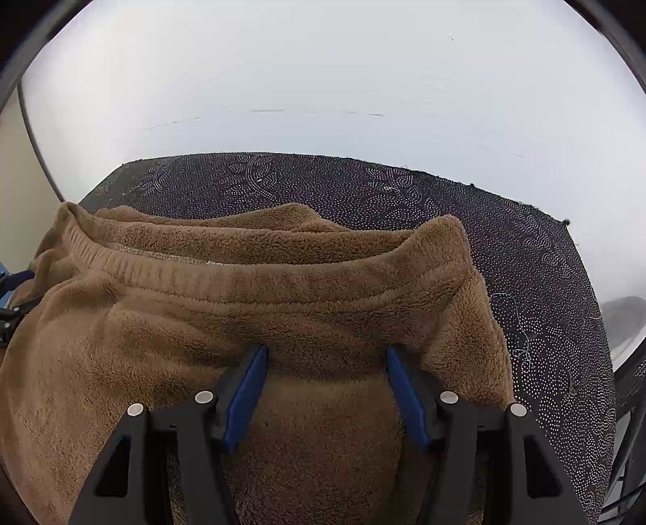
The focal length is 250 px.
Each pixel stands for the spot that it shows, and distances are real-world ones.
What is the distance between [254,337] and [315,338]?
0.029m

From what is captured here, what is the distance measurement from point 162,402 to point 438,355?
0.127 metres

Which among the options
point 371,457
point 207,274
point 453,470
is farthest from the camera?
point 207,274

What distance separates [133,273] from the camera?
12.4 cm

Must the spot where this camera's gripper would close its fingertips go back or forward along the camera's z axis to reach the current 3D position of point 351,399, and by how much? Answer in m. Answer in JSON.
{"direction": "back", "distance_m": 0.027}

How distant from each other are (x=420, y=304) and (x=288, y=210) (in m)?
0.119

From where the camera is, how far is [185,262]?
136 mm

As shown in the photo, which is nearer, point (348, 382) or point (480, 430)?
point (480, 430)

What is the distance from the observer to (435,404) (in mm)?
68

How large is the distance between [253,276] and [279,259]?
0.070 feet

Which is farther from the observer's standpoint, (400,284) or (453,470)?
(400,284)

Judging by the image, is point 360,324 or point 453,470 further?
point 360,324

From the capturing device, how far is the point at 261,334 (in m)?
0.112

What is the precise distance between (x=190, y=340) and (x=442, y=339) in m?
0.117

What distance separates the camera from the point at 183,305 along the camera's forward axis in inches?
4.59

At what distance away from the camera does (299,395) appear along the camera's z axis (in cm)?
10.4

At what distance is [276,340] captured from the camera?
112 millimetres

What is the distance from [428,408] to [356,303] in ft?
0.193

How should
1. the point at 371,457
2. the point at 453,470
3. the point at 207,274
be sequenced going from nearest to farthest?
the point at 453,470 < the point at 371,457 < the point at 207,274

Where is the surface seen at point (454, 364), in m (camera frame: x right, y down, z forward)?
(0.053, 0.035, 0.087)

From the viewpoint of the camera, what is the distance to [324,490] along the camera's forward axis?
2.94 inches

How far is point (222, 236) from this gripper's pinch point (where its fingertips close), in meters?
0.091

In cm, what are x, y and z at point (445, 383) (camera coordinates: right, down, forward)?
(4.8, 4.2, 8.5)

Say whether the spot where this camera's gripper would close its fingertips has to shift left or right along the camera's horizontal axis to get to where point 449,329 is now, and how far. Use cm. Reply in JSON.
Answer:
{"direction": "right", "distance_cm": 5.3}

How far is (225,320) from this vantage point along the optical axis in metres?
0.113

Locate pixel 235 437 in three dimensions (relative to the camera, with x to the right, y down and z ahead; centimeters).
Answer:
(-2.8, 4.9, 6.2)

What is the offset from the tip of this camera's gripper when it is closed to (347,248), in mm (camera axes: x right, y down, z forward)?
(12, -53, 11)
